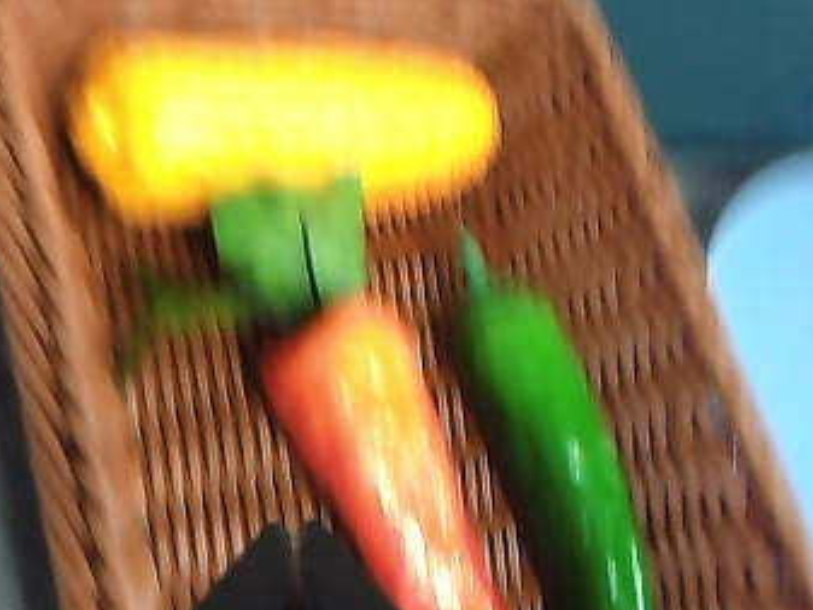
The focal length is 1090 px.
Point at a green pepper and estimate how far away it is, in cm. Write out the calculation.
Location: (536, 408)
Opposite edges: (524, 525), (630, 499)
Span in pixels = √((630 − 524)² + (525 − 499)²) = 109 px
Actual span ≈ 3.1 cm
Distance = focal length × actual span ÷ span in pixels = 1090 × 3.1 ÷ 109 = 31.0 cm
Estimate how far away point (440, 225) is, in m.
0.35
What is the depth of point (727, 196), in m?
0.43
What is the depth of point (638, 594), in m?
0.29
